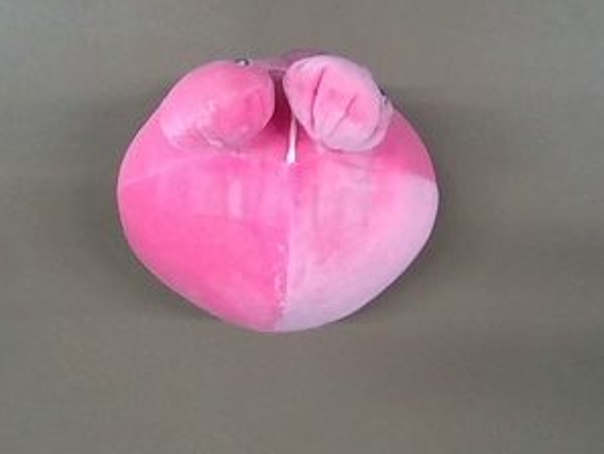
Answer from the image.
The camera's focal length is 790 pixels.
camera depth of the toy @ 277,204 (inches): 16.0
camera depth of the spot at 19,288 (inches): 22.1
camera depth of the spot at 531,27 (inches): 20.7
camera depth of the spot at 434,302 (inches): 22.2
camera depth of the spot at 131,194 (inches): 17.9
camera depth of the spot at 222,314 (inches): 18.1
